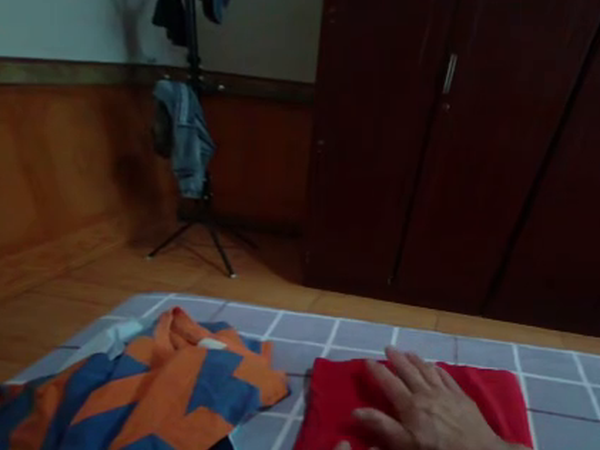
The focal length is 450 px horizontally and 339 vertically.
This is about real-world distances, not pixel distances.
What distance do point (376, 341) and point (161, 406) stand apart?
245 mm

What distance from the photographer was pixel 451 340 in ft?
1.633

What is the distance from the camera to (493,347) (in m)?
0.485

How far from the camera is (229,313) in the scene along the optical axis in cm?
56.8

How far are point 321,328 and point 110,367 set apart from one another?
0.227 meters

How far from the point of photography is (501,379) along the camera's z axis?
399mm

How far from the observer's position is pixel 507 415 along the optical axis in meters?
0.355

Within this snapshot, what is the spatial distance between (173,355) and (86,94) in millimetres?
1698

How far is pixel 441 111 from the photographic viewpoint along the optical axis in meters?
1.314

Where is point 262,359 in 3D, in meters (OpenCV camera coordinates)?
(-0.035, 0.181, 0.448)

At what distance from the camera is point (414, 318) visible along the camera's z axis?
60.39 inches

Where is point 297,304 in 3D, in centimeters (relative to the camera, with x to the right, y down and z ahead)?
(0.1, 39.8, 165.9)

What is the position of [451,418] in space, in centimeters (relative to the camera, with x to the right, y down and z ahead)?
(12.0, 20.6, 32.1)

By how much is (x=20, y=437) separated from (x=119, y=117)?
1.869 m

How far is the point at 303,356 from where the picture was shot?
1.585 feet

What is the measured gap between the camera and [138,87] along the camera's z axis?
206.7 cm

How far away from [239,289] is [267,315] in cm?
126.4

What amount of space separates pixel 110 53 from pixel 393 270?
1.444 meters
